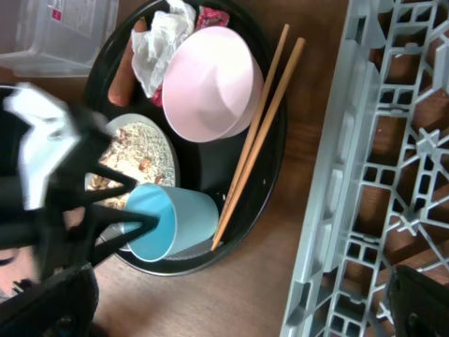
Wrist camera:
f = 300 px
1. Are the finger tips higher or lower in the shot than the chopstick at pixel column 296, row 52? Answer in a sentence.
In the shot, the finger tips appear lower than the chopstick at pixel column 296, row 52.
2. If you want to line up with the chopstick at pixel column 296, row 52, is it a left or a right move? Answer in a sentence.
Relative to the gripper, the chopstick at pixel column 296, row 52 is on the right.
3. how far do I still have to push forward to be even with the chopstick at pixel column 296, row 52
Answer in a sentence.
The forward offset of the chopstick at pixel column 296, row 52 from the gripper's fingertips along the gripper's axis is 9.3 inches.
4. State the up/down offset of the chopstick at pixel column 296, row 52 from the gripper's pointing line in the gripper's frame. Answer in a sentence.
The up/down move of the end effector in its own frame that lines it up with the chopstick at pixel column 296, row 52 is 2.0 inches up.
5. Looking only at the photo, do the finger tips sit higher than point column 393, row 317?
Yes.
